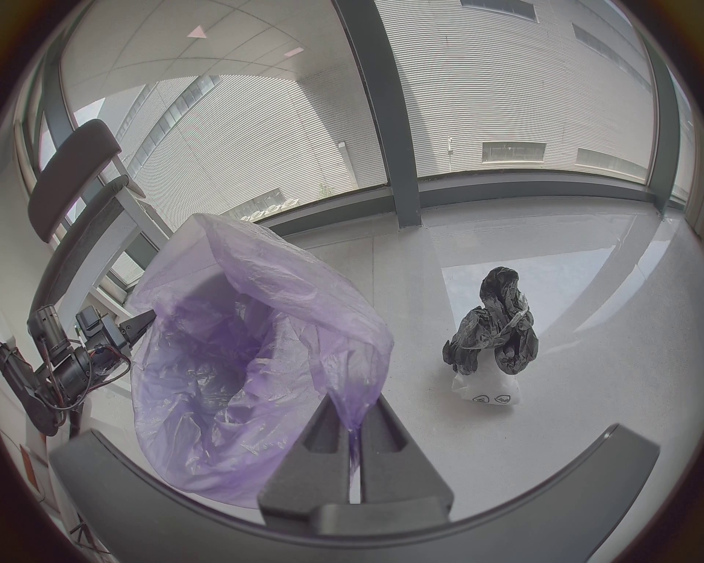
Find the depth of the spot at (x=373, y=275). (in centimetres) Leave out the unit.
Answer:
43.8
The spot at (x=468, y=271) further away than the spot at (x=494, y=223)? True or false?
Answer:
False.
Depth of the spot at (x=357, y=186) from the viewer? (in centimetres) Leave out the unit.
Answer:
59.0
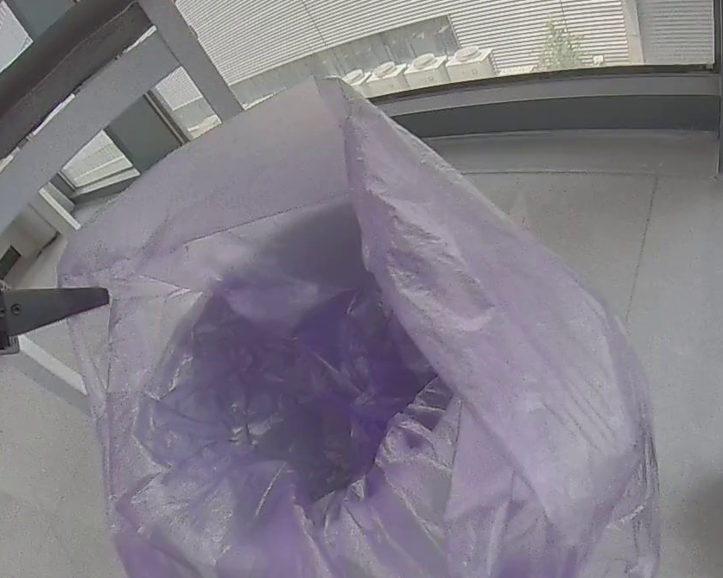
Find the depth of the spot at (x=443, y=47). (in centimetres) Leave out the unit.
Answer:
71.8
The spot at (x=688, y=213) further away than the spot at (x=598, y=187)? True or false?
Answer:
False.
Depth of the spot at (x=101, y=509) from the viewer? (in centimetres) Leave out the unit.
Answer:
63.4
